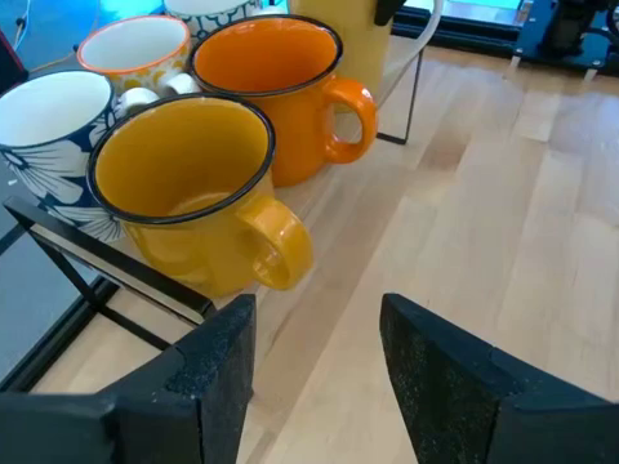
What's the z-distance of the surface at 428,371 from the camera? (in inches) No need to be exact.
The surface at 428,371 sits about 3 in away.
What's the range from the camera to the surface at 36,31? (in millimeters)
About 2651 mm.
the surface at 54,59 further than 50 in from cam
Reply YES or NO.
YES
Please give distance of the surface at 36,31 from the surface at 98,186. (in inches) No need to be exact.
Approximately 128 in.
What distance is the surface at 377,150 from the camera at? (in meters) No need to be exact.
Looks like 0.59 m.
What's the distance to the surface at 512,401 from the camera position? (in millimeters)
Maybe 59 mm.
